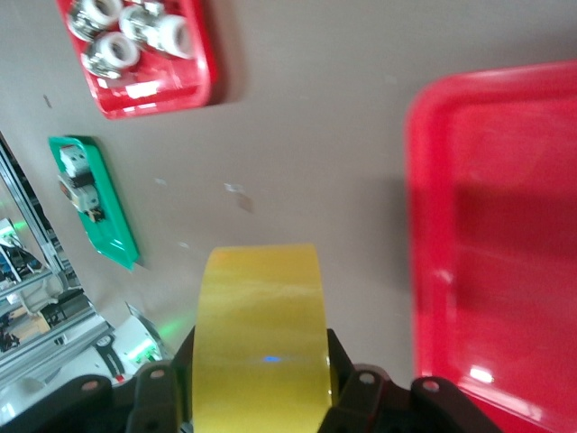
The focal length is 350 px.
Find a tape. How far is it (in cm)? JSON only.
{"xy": [261, 376], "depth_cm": 12.1}
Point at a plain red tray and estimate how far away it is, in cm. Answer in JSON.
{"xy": [493, 133], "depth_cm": 23.9}
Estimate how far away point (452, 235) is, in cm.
29.1
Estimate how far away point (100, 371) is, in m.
1.00
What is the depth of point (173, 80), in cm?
46.2
